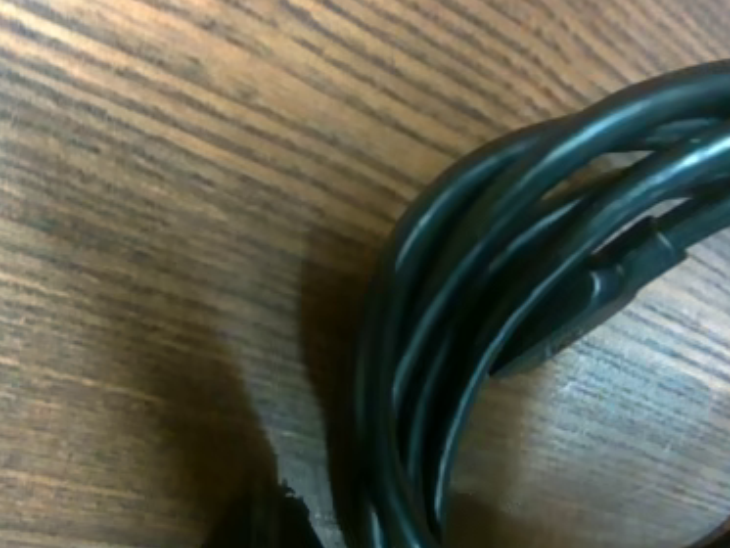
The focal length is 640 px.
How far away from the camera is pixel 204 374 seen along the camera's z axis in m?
0.085

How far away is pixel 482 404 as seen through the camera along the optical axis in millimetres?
111

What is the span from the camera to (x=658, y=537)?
0.477ft

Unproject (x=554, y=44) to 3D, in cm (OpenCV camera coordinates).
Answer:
(2.7, -3.3, 9.9)

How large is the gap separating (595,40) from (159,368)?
81 mm

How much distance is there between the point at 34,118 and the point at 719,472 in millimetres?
153

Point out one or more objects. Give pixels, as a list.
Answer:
- coiled cables [505,321]

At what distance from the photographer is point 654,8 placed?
106 millimetres

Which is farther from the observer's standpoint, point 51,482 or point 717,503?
point 717,503

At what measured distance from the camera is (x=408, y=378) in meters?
0.094

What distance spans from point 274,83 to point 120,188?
2.3 cm

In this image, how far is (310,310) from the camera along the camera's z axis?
0.090 meters

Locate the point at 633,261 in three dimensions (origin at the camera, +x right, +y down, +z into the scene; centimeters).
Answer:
(3.9, -0.2, 10.1)

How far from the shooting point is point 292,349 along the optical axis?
0.091 m

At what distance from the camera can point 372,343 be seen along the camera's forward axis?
0.091 meters

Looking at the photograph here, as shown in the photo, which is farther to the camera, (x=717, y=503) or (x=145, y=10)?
(x=717, y=503)

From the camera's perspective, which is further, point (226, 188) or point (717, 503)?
point (717, 503)

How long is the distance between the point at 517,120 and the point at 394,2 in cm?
2.6
